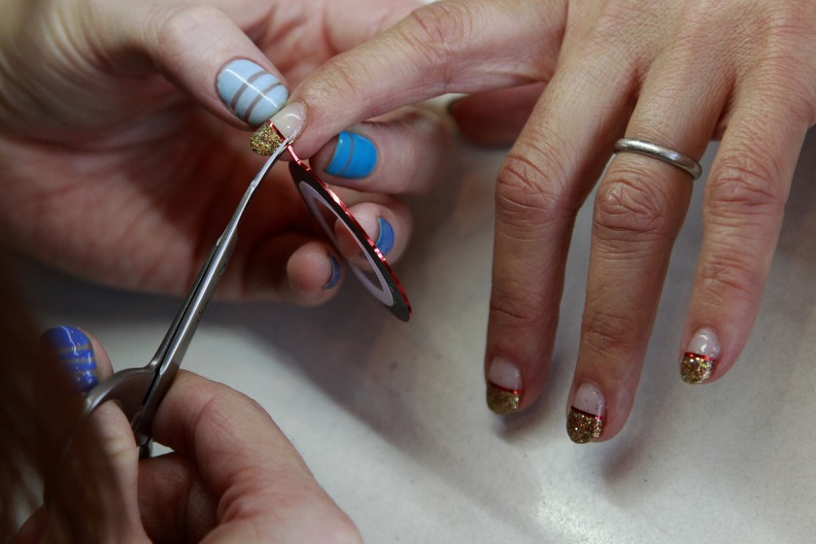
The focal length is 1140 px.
- the silver ring z distance from camera: 258 millimetres
- lens-to-metal scissors distance: 245 millimetres
- the spot at (85, 266) z distance from camera: 315 millimetres
- 3D distance between the metal scissors @ (178, 337) and the silver ring @ (660, 154): 114 millimetres
- measured depth of the spot at (350, 28): 316 millimetres
- distance from camera to the spot at (601, 225): 260 millimetres
- the spot at (446, 303) depth estimate: 305 millimetres
- 3D dist the spot at (601, 225) to the spot at (350, 28): 100 millimetres
